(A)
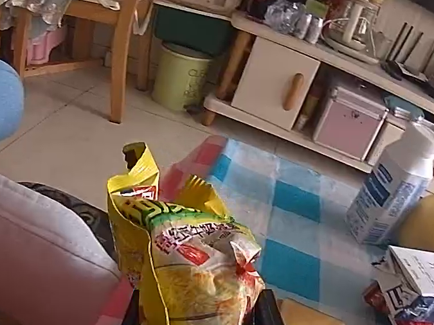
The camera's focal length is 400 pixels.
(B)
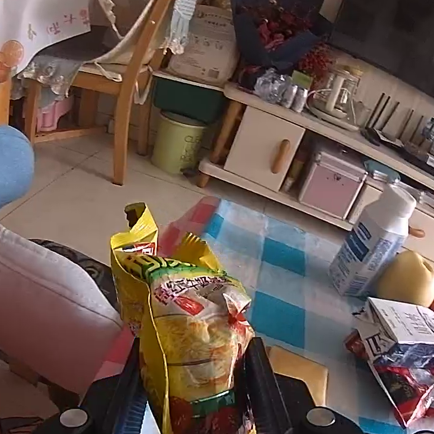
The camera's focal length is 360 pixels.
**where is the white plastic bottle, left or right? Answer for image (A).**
right

